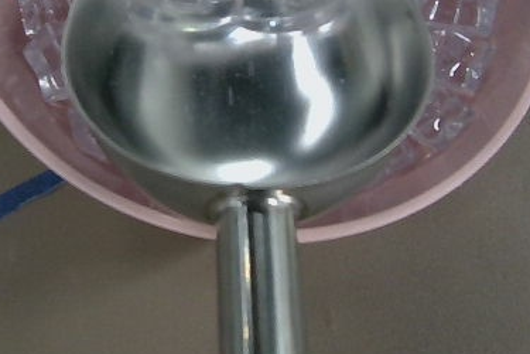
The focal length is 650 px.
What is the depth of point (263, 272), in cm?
13.0
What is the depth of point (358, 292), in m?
0.27
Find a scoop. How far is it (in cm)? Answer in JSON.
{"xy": [249, 123], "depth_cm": 15.3}
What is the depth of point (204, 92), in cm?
15.7
